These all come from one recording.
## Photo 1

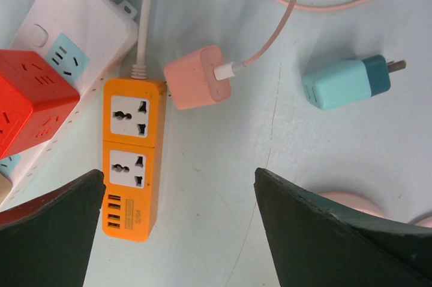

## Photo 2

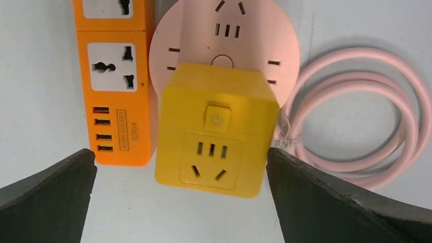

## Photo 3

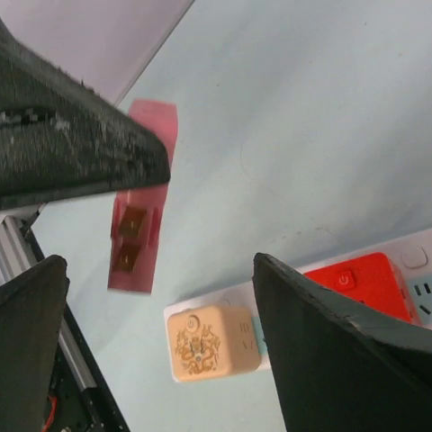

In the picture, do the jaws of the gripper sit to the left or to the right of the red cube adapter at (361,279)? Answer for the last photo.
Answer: Left
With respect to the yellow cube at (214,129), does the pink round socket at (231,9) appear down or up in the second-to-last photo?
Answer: Up
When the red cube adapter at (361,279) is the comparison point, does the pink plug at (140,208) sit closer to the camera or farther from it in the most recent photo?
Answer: Closer
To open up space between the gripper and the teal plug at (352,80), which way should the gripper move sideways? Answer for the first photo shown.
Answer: Left
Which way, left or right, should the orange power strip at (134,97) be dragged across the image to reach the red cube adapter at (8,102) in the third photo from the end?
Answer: Left
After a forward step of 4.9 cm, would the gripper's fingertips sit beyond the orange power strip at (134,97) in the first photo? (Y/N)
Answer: N
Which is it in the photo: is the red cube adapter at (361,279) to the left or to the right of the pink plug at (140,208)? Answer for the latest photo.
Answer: Right
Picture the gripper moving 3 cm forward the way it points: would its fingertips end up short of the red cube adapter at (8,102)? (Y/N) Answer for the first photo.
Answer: Y
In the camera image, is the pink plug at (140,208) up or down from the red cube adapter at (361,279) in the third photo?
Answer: Up
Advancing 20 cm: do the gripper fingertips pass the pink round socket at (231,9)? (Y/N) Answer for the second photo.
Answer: Y
